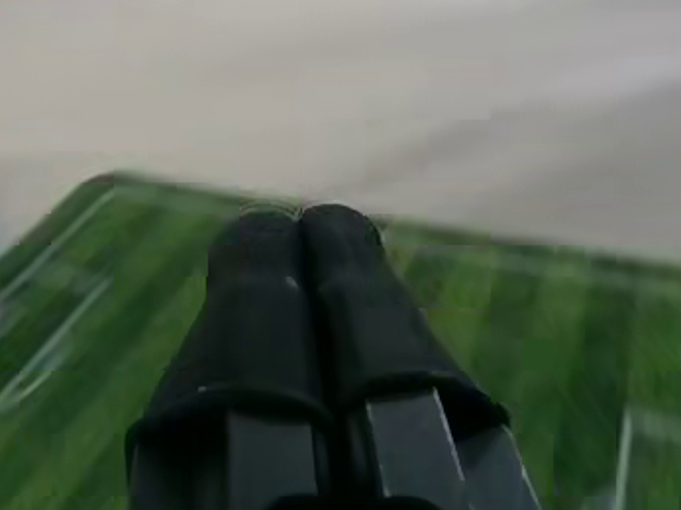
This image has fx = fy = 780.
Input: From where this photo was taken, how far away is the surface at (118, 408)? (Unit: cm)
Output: 19.9 cm
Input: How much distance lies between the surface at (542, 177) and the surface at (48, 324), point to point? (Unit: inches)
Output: 6.6 in
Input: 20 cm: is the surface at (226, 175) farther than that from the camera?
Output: Yes
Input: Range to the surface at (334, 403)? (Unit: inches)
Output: 2.6 in
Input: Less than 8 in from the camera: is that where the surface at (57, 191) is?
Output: No
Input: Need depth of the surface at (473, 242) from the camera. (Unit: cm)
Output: 24.4 cm
